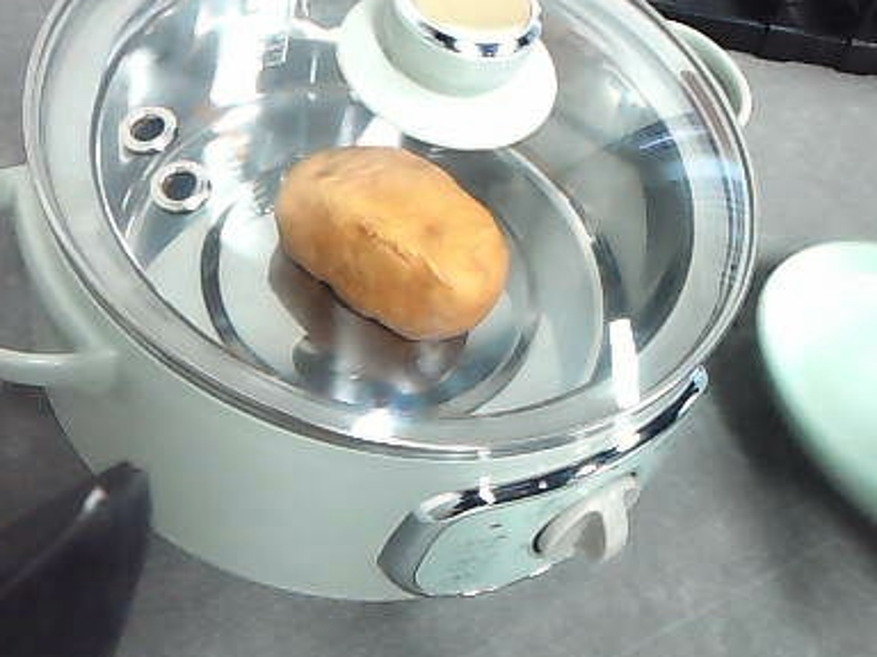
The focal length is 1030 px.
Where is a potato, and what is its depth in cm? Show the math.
Location: (377, 222)
Edge pixels: (297, 164), (489, 308)
Size in pixels = √((489 − 297)² + (308 − 164)²) = 240 px
Real size ≈ 9.1 cm
Depth = focal length × real size / size in pixels = 1030 × 9.1 / 240 = 39.1 cm
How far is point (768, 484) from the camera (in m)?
0.471
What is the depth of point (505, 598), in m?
0.405
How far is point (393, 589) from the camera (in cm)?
34.5
